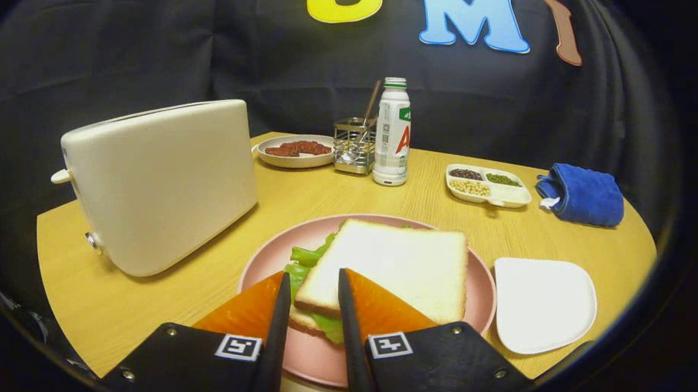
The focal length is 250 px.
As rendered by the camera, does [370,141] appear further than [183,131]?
Yes

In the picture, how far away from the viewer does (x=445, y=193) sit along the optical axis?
41.3cm

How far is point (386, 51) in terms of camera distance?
0.674m

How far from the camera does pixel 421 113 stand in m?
0.729

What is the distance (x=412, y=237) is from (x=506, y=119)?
27.80 inches

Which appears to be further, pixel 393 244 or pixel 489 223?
pixel 489 223

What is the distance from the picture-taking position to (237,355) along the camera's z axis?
0.059m

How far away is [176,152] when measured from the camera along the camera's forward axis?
0.627 ft

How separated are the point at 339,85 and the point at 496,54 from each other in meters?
0.562

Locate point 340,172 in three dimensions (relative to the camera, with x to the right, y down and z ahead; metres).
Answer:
(-0.016, -0.053, 0.496)

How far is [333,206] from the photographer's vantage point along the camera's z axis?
36.7cm

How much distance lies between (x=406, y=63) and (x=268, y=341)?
837mm

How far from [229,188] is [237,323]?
23.1cm

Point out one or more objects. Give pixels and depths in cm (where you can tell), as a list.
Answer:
- folded cloth (583,196)
- bottle (392,132): 39.3 cm
- tray (541,303)
- counter (128,287): 16.4 cm
- toaster (166,182): 18.9 cm
- pink plate (481,287): 18.5 cm

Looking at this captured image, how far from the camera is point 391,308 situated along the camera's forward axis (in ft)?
0.348

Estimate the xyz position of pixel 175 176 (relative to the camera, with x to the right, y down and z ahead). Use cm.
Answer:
(-16.7, -1.8, 19.8)

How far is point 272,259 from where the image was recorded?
221mm
